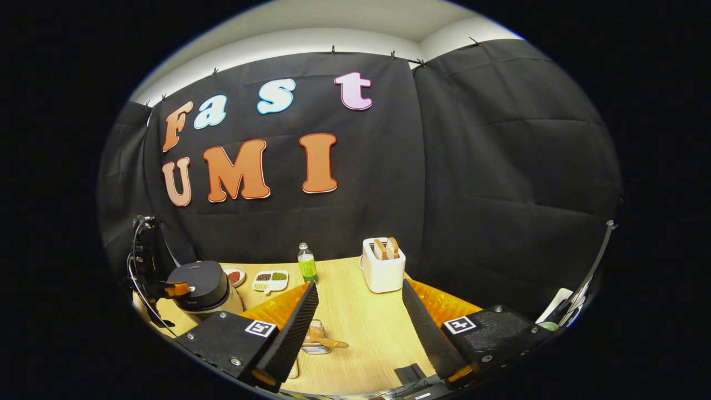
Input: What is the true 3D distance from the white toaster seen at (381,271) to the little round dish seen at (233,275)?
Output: 68.2cm.
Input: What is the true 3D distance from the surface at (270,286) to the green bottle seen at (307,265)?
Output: 20.0cm.
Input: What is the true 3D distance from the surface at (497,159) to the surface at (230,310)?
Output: 107.4cm.
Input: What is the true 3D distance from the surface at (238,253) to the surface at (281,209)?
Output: 40.6cm.
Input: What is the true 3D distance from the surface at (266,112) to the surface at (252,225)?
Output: 64.3cm.
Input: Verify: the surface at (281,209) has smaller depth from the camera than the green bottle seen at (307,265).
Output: No.
